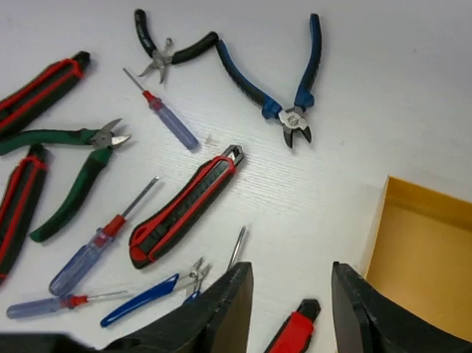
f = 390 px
The distance from the gripper fingertips to the slim screwdriver near 170,120 is what?
A: 0.611 metres
B: 0.166 metres
C: 0.319 metres

C

lateral delta fingertips to the black-handled pliers near 164,58
A: left 0.143 metres
B: right 0.143 metres

A

Estimate the camera's range to the blue pliers near 292,117.
A: 0.404 metres
B: 1.426 metres
C: 0.759 metres
D: 2.679 metres

A

